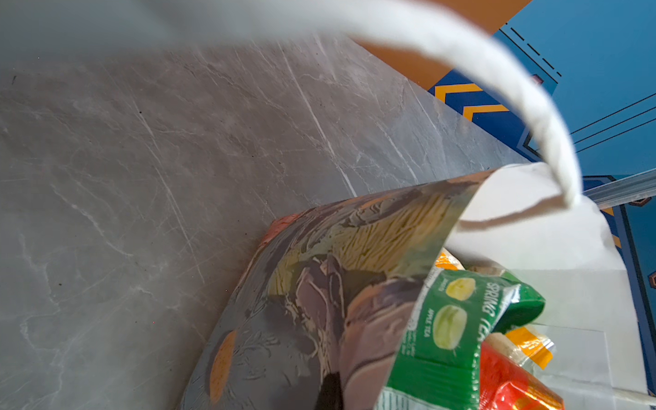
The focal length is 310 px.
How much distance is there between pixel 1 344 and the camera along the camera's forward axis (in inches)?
9.22

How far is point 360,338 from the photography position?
8.1cm

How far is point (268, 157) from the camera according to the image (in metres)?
0.383

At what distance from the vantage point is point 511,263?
0.657 feet

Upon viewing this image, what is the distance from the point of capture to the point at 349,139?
456 mm

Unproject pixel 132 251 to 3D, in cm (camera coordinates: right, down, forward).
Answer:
(-17.5, 4.0, 28.9)

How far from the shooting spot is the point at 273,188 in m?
0.374

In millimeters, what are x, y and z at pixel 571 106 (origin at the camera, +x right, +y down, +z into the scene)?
(499, -188, 608)

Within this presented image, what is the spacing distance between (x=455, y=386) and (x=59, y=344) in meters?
0.293

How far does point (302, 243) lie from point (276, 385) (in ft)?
0.185

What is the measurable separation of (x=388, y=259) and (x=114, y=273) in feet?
0.914

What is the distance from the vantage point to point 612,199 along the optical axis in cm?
82.4

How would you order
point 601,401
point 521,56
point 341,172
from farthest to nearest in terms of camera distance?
point 521,56
point 341,172
point 601,401

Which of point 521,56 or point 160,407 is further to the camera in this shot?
point 521,56

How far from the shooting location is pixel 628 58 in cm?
50.6

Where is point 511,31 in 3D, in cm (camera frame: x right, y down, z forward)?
(30.2, -26.6, 49.7)

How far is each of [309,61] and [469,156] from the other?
13.60 inches

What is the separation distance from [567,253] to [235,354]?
0.632ft

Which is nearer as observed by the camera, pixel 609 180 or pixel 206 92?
pixel 206 92

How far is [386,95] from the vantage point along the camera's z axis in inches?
20.73

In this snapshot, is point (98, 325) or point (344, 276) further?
point (98, 325)

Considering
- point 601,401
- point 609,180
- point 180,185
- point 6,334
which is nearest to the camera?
point 601,401

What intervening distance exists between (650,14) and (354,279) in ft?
2.154
